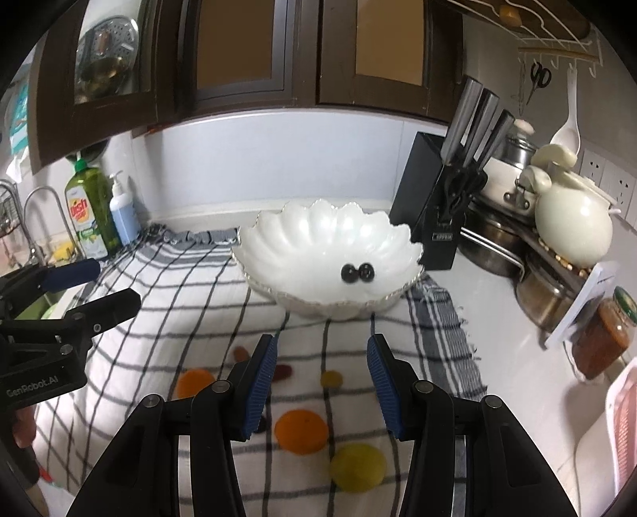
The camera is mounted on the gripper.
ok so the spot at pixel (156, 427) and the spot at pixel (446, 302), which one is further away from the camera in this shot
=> spot at pixel (446, 302)
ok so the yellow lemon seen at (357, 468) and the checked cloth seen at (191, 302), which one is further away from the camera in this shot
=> checked cloth
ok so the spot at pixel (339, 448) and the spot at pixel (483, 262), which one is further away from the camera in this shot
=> spot at pixel (483, 262)
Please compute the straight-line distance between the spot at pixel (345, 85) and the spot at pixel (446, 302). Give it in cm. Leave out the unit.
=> 47.9
